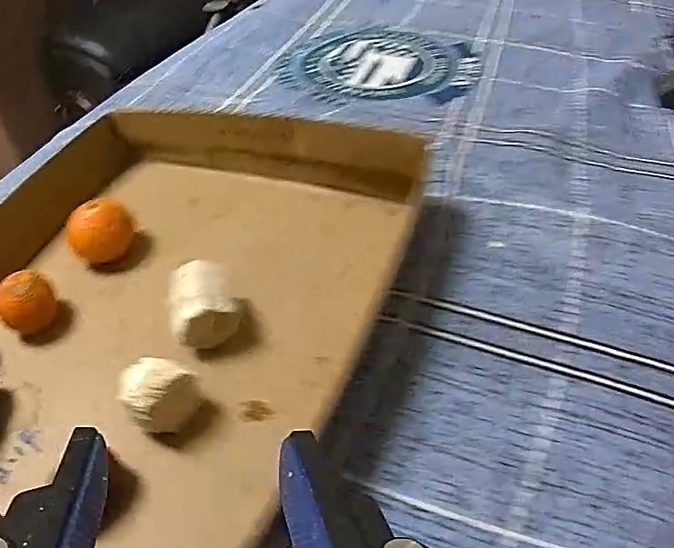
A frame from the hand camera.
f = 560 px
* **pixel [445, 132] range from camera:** 335 millimeters.
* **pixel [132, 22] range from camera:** 1303 millimeters.
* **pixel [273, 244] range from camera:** 272 millimeters.
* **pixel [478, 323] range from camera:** 233 millimeters.
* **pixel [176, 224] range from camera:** 288 millimeters.
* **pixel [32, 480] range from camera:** 184 millimeters.
